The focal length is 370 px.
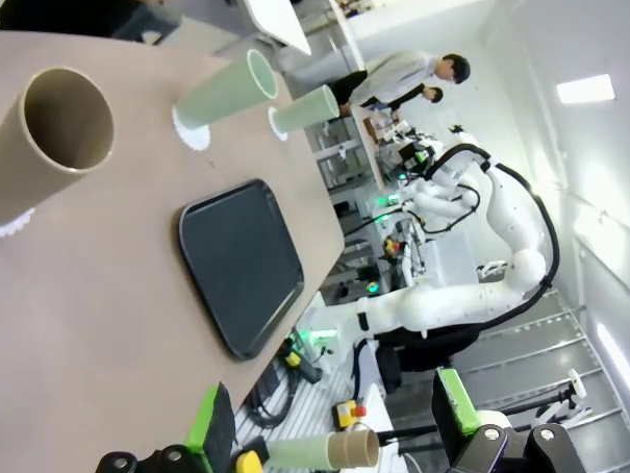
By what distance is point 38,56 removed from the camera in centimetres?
31.9

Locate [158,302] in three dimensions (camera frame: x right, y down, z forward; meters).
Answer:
(-0.197, 0.081, 0.440)

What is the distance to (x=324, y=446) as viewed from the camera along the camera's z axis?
0.723 m

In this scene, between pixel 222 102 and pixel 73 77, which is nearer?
pixel 73 77

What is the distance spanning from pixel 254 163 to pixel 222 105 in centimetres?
22.5

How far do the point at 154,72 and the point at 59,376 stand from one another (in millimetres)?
458

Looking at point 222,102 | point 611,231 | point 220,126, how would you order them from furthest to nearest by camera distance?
1. point 611,231
2. point 220,126
3. point 222,102

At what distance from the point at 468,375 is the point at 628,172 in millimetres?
2579

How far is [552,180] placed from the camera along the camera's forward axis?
3.620 metres

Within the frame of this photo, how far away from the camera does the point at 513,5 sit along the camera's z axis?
307.3cm

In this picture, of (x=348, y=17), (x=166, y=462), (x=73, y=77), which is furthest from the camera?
(x=348, y=17)

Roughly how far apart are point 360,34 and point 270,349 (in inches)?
150.72

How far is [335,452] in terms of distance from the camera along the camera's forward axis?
705mm

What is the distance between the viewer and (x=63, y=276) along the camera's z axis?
0.321 m

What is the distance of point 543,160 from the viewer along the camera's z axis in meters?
3.722

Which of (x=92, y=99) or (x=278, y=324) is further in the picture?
(x=278, y=324)

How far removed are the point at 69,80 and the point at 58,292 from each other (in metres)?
0.202

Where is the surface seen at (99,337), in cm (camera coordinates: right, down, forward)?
(-23.0, 10.3, 34.4)

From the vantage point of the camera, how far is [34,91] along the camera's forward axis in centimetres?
22.1

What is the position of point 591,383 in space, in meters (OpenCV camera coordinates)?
(2.748, 1.405, 2.798)

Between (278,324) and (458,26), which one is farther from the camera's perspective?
(458,26)

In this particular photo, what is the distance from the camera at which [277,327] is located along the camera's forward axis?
679 mm

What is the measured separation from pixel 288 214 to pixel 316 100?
285 millimetres
